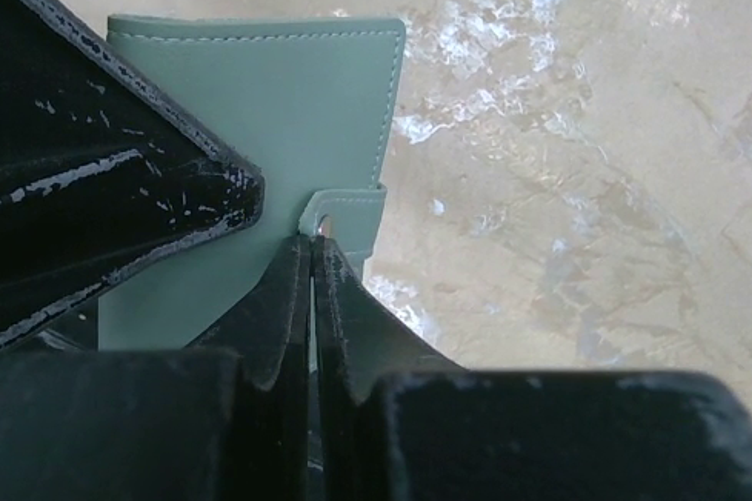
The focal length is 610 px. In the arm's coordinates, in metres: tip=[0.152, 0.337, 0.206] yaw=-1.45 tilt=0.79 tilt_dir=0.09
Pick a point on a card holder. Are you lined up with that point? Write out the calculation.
Card holder: pixel (277, 94)
Where the gripper would land if lowered vertically: (305, 181)
Offset right in the image: about -0.008 m
Offset up in the image: about 0.038 m
Image right, in the arm's axes = (cos(yaw), sin(yaw)) = (cos(-1.45), sin(-1.45)) = (0.121, -0.993)
Image up, in the arm's axes = (-sin(yaw), cos(yaw)) = (0.993, 0.121)
Move = offset right * image right + offset up * image up = -0.008 * (0.121, -0.993) + 0.038 * (0.993, 0.121) = (0.037, 0.013) m
Goal = tip + move = (0.152, 0.337) + (0.037, 0.013) = (0.189, 0.350) m
Length of the move = sqrt(0.037^2 + 0.013^2) = 0.039 m
Lined up (within 0.02 m)? 0.039 >= 0.02, so no
